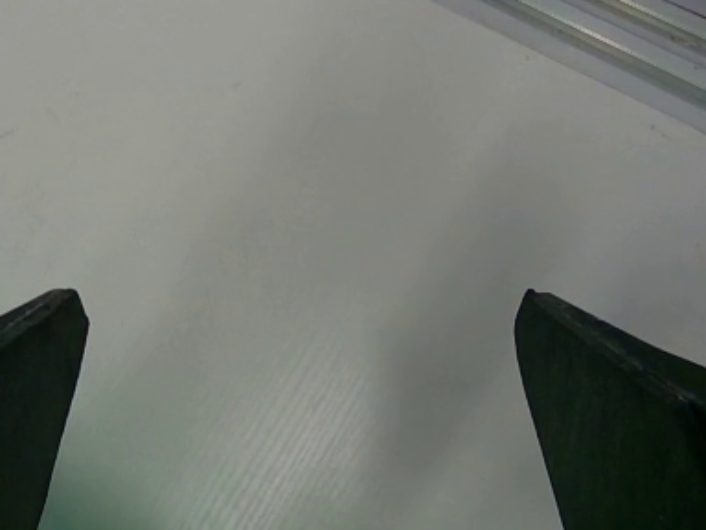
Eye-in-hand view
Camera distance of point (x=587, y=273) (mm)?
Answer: 329
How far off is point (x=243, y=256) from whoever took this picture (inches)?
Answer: 14.0
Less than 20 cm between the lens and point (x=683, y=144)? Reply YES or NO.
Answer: NO
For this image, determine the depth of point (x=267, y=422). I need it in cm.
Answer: 33.8
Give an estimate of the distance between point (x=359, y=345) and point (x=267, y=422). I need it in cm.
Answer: 5.5
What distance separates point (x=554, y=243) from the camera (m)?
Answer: 0.333
